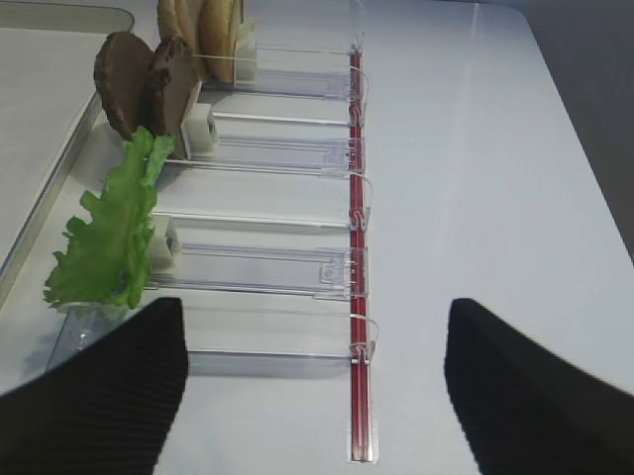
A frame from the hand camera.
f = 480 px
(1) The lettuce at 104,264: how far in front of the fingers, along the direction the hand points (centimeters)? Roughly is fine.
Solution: 12 cm
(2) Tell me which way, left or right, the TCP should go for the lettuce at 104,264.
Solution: left
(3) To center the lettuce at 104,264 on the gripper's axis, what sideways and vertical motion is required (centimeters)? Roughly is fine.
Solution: left: 11 cm, then down: 4 cm
